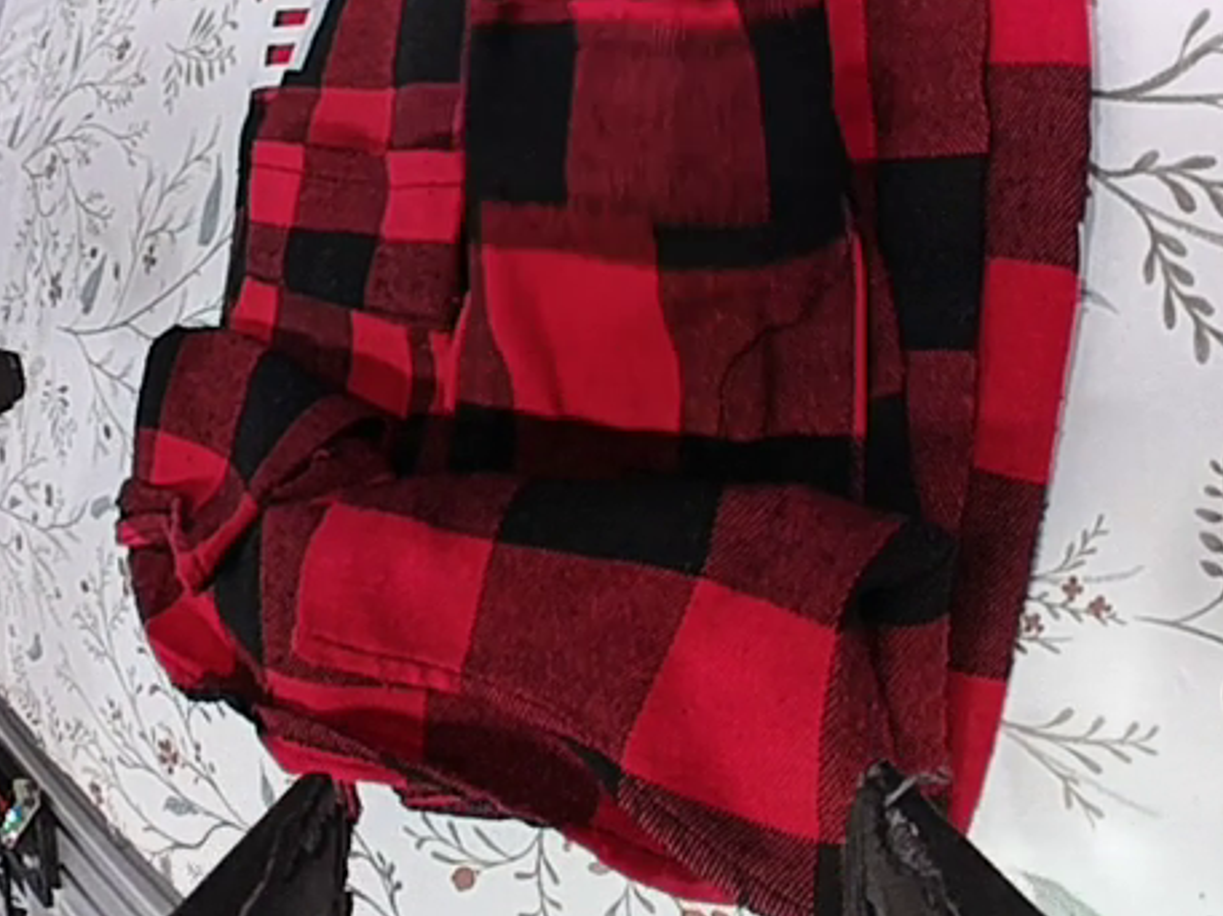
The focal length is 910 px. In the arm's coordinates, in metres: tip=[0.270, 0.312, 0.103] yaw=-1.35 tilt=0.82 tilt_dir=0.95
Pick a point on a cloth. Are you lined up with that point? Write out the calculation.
Cloth: pixel (627, 370)
Spot straight below the gripper: (788, 706)
Offset right in the image ≈ -0.040 m
Offset up in the image ≈ 0.058 m
Image right, in the arm's axes = (cos(yaw), sin(yaw)) = (cos(-1.35), sin(-1.35)) = (0.219, -0.976)
Image up, in the arm's axes = (-sin(yaw), cos(yaw)) = (0.976, 0.219)
Move = offset right * image right + offset up * image up = -0.040 * (0.219, -0.976) + 0.058 * (0.976, 0.219) = (0.048, 0.052) m
Target = tip + move = (0.270, 0.312) + (0.048, 0.052) = (0.318, 0.364) m
Length of the move = sqrt(0.048^2 + 0.052^2) = 0.071 m
Lined up (within 0.02 m)? 0.071 >= 0.02, so no
